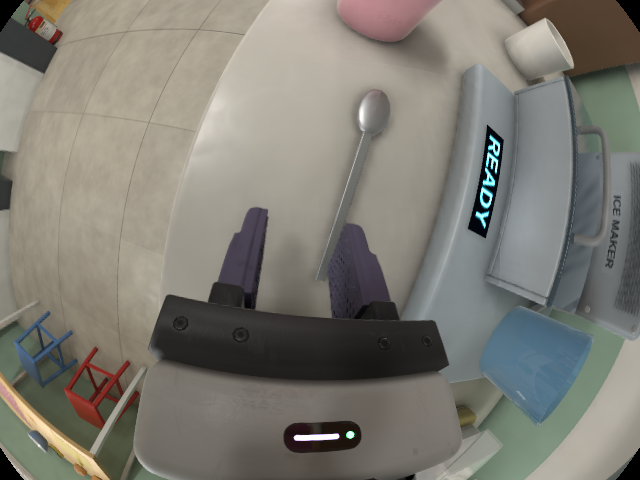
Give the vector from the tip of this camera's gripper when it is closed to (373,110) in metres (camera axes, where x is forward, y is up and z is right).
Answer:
(0.023, 0.100, 0.052)

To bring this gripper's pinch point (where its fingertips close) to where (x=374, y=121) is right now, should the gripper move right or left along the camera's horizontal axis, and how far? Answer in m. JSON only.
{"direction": "right", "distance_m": 0.052}

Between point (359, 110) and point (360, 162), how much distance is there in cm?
4.2

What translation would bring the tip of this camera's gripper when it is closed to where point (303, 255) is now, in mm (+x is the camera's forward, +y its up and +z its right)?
(40, -11, -1)

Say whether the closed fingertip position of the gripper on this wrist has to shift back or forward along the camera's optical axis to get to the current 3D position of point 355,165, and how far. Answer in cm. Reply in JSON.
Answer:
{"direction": "forward", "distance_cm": 3.0}

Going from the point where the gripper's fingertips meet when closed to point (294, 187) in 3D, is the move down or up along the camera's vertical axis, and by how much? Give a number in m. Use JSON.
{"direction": "up", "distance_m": 0.039}

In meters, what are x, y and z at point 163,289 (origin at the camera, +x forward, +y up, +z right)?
(0.155, -0.040, -0.128)

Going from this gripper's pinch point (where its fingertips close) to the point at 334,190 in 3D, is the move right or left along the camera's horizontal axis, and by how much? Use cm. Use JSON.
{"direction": "right", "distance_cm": 2.2}

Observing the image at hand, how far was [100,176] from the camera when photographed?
2.591ft

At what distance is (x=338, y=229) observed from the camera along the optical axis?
168 mm

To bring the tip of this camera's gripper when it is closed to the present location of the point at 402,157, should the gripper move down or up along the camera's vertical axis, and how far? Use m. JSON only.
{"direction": "up", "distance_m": 0.069}

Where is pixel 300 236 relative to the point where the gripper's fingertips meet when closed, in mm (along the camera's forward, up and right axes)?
(37, 3, -3)

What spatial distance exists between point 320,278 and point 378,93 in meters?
0.154

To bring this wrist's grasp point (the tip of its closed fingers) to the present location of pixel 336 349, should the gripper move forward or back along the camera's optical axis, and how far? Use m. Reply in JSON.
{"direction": "back", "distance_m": 0.070}

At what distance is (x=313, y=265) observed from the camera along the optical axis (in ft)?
0.570

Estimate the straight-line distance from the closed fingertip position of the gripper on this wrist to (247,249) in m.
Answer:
0.046

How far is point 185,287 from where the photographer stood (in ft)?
0.519

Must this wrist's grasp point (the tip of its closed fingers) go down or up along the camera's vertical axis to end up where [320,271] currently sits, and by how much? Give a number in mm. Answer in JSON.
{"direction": "down", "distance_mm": 23}

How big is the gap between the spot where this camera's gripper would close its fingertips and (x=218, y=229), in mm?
69
